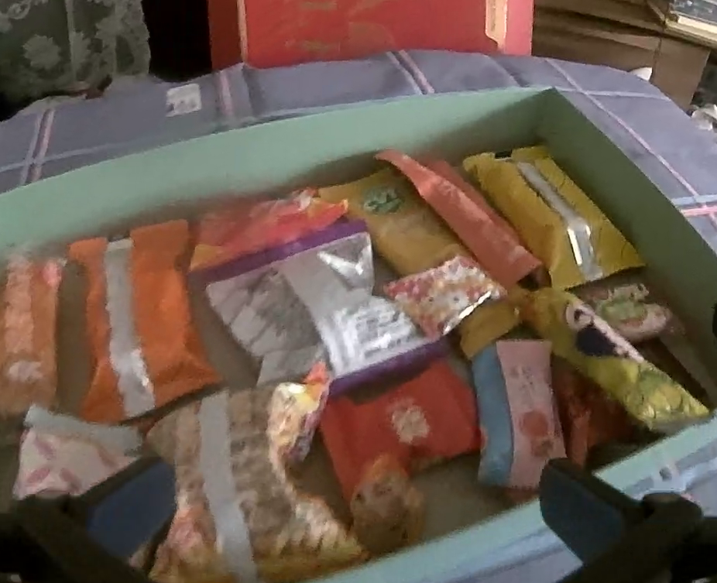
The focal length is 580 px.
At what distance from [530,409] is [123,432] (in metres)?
0.176

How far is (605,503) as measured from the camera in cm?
9.7

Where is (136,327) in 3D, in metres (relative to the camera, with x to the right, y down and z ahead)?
(-0.104, 0.016, 0.257)

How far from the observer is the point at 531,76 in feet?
1.591

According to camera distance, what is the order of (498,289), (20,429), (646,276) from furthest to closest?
(646,276)
(498,289)
(20,429)

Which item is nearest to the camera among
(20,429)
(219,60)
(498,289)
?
(20,429)

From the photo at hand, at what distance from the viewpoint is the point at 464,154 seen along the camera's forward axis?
1.223 ft

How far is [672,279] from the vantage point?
0.295 metres

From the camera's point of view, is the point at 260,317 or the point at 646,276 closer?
the point at 260,317

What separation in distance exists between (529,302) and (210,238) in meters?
0.163

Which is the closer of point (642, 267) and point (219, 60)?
point (642, 267)

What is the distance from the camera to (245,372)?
270mm

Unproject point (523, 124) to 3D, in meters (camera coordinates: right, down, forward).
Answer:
(0.112, -0.115, 0.371)

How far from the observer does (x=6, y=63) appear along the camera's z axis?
2.695ft

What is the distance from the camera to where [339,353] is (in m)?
0.245

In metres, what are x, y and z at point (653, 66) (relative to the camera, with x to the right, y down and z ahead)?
(0.395, -0.307, 0.660)

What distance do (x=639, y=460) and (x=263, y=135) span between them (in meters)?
0.252

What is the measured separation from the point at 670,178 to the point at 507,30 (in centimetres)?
26.8

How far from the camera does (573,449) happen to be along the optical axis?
0.226m

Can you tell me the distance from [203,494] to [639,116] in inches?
18.75

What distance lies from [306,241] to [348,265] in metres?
0.030

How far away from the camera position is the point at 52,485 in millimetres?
191
